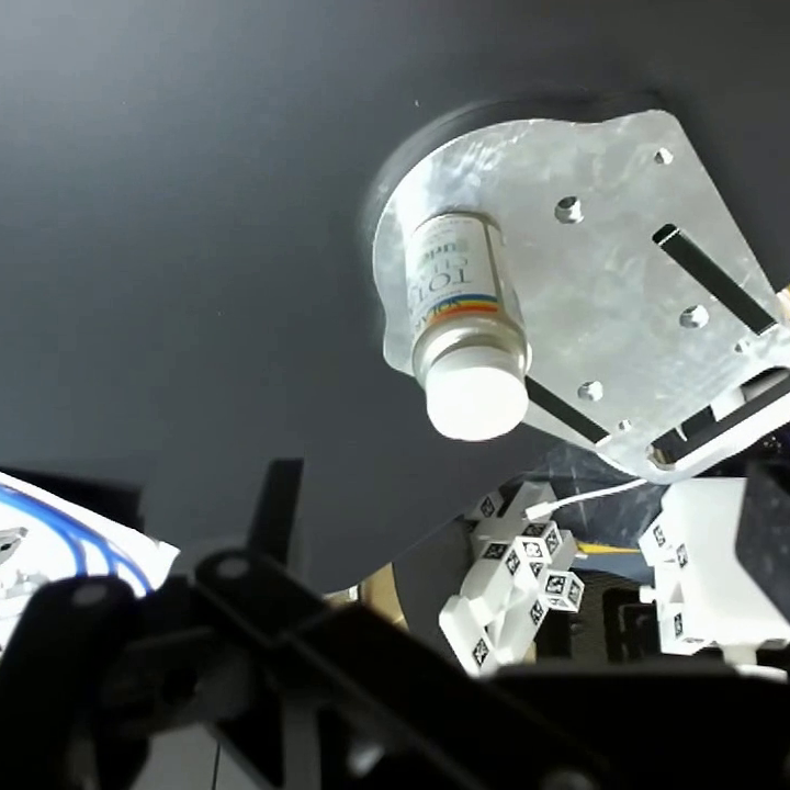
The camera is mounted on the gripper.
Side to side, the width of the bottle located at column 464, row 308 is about 1.8 in.
